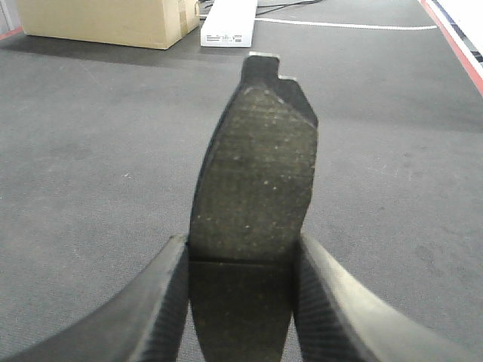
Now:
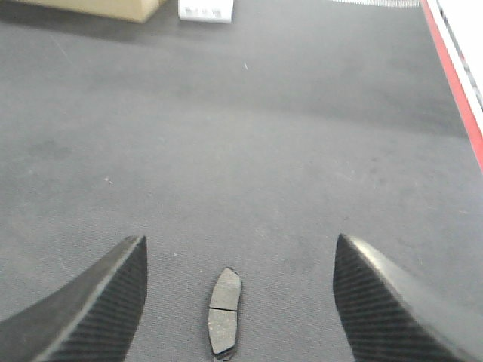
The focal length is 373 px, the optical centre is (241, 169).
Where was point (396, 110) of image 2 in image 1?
[425, 112]
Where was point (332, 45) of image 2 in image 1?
[352, 62]
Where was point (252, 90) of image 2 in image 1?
hidden
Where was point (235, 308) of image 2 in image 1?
hidden
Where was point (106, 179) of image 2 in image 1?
[126, 176]
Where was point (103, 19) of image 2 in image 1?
[128, 49]
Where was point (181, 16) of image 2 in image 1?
[203, 43]
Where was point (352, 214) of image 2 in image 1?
[387, 204]
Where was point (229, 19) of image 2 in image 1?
[248, 44]
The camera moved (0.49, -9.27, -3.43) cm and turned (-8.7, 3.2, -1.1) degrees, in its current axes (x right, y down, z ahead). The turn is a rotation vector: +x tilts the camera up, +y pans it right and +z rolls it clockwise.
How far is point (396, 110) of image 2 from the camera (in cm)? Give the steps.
Match in image 1: (425, 112)
Lens distortion: small
Without the rotation = (425, 112) rotated by (8.7, -3.2, 1.1) degrees = (407, 58)
Parallax in y = 58 - 110 = -52 px
Pixels from centre = 58 - 169 = -111 px
Depth = (focal length × move down - pixels from centre × move ahead) / parallax = (373 × (-9.27) - (-111) × (-3.43)) / (-52) = (-3457.71 - 380.73) / (-52) = -3838.44 / (-52) = 73.8 cm
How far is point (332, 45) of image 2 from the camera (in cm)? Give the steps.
Match in image 1: (352, 62)
Lens distortion: small
Without the rotation = (352, 62) rotated by (8.7, -3.2, 1.1) degrees = (338, 2)
Parallax in y = 2 - 45 = -43 px
Pixels from centre = 2 - 169 = -167 px
Depth = (focal length × move down - pixels from centre × move ahead) / parallax = (373 × (-9.27) - (-167) × (-3.43)) / (-43) = (-3457.71 - 572.81) / (-43) = -4030.52 / (-43) = 93.7 cm
